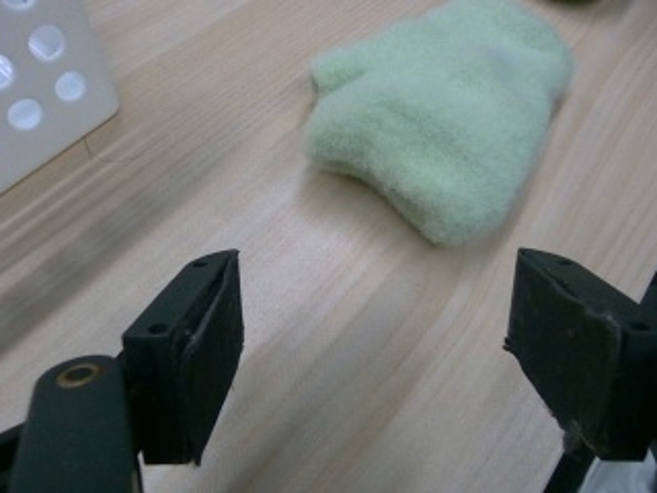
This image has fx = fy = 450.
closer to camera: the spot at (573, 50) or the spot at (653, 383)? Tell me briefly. The spot at (653, 383) sits closer.
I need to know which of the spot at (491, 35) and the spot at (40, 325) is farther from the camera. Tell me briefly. The spot at (491, 35) is the more distant one.
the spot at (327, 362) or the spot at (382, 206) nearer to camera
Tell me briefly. Should be the spot at (327, 362).
